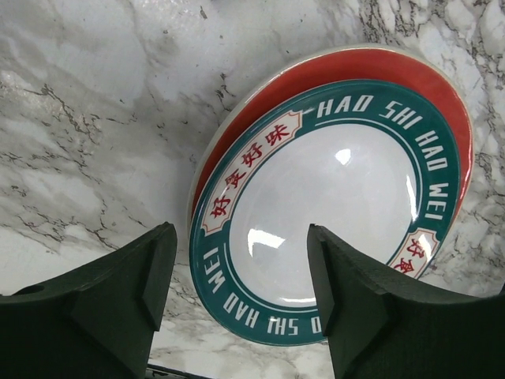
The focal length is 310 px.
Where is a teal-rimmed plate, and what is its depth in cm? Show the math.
Location: (355, 158)
Edge pixels: (197, 290), (448, 125)
Size in the image = √((448 − 197)² + (290 − 125)²) = 300 px
Physical size ≈ 19.1 cm
Distance = focal length × physical size / size in the image = 310 × 19.1 / 300 = 19.7 cm
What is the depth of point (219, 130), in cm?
16.5
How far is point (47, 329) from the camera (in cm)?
5.7
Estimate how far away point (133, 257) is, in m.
0.099
